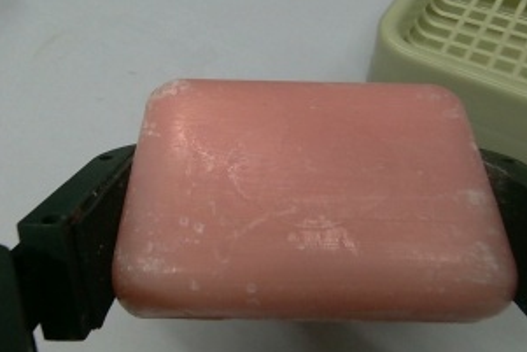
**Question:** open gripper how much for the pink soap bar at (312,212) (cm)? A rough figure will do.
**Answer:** Around 5 cm, I'd say.

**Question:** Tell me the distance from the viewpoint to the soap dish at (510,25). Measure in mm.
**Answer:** Maybe 166 mm.

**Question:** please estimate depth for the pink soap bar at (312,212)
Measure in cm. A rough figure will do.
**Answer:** It's about 7 cm away.

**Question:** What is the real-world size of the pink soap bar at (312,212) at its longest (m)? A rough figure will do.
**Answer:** Probably 0.07 m.

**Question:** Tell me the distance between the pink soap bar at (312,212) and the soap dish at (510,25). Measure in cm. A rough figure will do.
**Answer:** Straight line: 15 cm.

